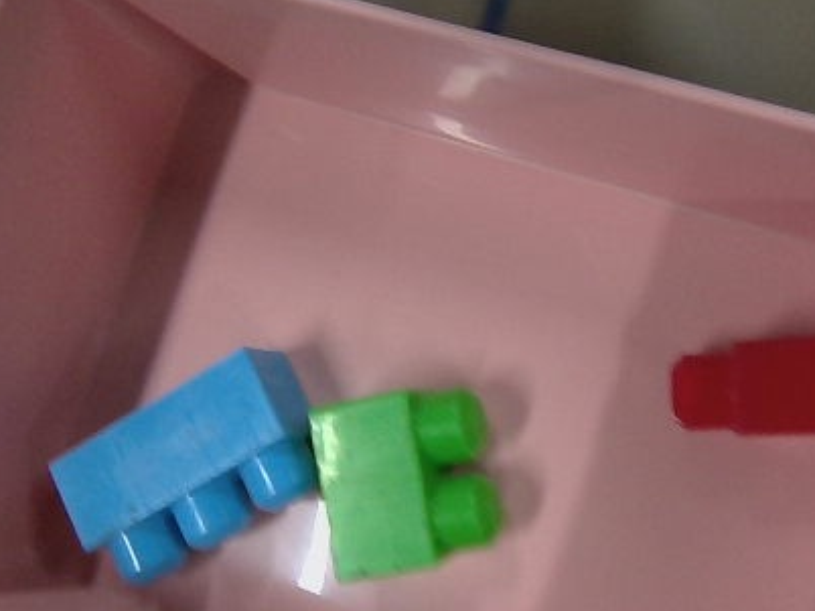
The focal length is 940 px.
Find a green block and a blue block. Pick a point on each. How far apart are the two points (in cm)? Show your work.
Green block: at (402, 512), depth ~ 32.5 cm
Blue block: at (173, 478), depth ~ 35.0 cm
Difference across the image ~ 8.8 cm
Depth difference = 35.0 - 32.5 = 2.5 cm
Distance = sqrt(difference across the image**2 + depth difference**2) = sqrt(8.8**2 + 2.5**2) = 9.1 cm
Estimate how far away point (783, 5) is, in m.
0.340
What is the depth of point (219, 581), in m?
0.380
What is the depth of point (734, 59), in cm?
34.3
